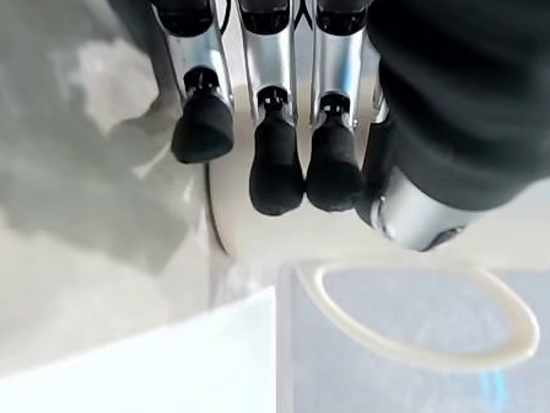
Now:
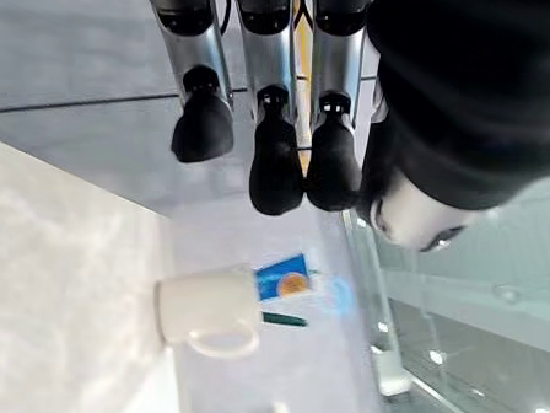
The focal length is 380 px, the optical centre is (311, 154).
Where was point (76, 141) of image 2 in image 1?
hidden
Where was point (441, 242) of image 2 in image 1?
on the gripper
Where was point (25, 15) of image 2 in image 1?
out of view
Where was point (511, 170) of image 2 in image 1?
on the gripper
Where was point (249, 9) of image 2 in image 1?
on the gripper
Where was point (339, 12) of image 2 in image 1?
on the gripper
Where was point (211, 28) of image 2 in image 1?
on the gripper
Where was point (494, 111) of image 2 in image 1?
on the gripper
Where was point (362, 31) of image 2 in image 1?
on the gripper
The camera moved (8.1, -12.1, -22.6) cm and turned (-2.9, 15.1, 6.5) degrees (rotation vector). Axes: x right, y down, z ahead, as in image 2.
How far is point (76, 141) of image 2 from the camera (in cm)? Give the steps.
Same point in image 1: hidden, so can't triangulate
Depth by eye ≈ 61.6 cm
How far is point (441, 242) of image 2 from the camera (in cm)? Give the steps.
Same point in image 1: it moves with the camera, so can't triangulate
Depth by eye ≈ 11.9 cm
